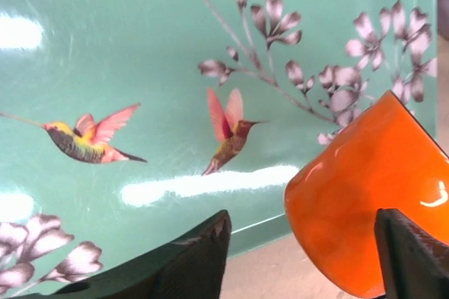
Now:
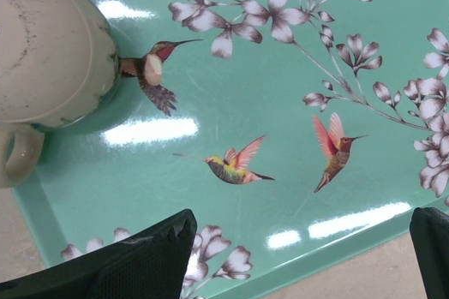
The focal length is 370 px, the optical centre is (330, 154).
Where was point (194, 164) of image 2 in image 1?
[23, 129]
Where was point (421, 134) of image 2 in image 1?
[327, 127]
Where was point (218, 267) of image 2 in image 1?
[49, 269]
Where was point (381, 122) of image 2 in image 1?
[288, 108]
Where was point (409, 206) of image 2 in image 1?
hidden
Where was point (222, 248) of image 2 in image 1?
[59, 245]
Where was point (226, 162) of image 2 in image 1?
[78, 132]
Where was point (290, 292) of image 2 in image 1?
hidden
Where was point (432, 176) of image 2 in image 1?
hidden
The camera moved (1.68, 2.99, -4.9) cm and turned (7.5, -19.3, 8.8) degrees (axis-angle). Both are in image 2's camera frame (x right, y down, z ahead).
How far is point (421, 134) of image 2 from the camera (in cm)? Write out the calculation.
In image 1: (327, 127)
Lens distortion: small
Without the rotation = (327, 127) rotated by (-7.5, 19.3, -8.8) degrees = (455, 166)
Parallax in x = 455 - 421 = 34 px
Pixels from centre = 455 - 330 = 125 px
Depth = (focal length × move right - pixels from centre × move ahead) / parallax = (370 × 1.68 - 125 × (-4.9)) / 34 = (621.6 - (-612.5)) / 34 = 1234.1 / 34 = 36.3 cm
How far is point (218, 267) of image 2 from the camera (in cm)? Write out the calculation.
In image 1: (49, 269)
Lens distortion: small
Without the rotation = (49, 269) rotated by (-7.5, 19.3, -8.8) degrees = (222, 330)
Parallax in y = 330 - 267 = 63 px
Pixels from centre = 330 - 154 = 176 px
Depth = (focal length × move down - pixels from centre × move ahead) / parallax = (370 × 2.99 - 176 × (-4.9)) / 63 = (1106.3 - (-862.4)) / 63 = 1968.7 / 63 = 31.2 cm
